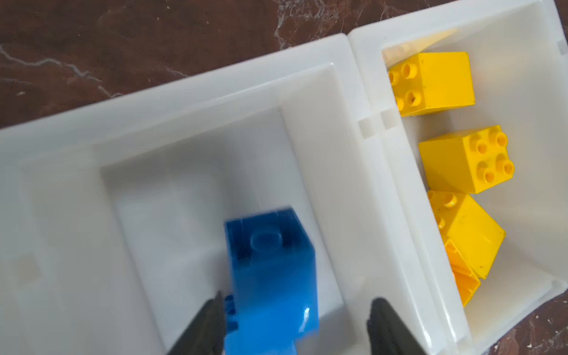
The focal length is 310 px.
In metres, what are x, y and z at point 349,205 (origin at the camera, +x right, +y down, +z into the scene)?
(0.029, 0.011, 0.140)

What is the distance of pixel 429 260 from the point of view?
0.123 meters

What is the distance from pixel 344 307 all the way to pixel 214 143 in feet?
0.399

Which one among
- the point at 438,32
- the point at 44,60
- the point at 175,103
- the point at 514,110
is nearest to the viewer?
the point at 175,103

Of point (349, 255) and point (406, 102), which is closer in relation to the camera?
point (349, 255)

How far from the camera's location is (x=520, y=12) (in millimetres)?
150

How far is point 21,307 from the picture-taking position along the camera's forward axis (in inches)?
3.48

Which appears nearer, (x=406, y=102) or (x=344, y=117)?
(x=344, y=117)

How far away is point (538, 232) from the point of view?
0.191 meters

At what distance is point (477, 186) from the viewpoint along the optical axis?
0.179 metres

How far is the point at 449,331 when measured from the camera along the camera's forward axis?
127 mm

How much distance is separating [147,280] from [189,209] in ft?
0.124

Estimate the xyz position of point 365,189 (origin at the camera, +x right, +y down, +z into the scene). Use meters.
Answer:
(0.032, 0.004, 0.121)

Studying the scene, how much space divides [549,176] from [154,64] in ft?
0.750

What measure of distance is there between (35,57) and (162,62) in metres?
0.058

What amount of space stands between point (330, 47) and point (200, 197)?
10.4cm

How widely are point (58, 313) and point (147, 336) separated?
0.070 metres

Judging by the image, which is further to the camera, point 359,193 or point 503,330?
point 503,330

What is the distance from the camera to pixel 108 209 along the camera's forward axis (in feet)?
0.516

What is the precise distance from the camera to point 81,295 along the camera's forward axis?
0.099 metres

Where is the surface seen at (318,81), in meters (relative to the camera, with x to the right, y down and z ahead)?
(0.014, -0.037, 0.124)

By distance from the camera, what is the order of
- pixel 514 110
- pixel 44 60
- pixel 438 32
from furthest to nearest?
pixel 514 110, pixel 44 60, pixel 438 32

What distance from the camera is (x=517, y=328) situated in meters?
0.243
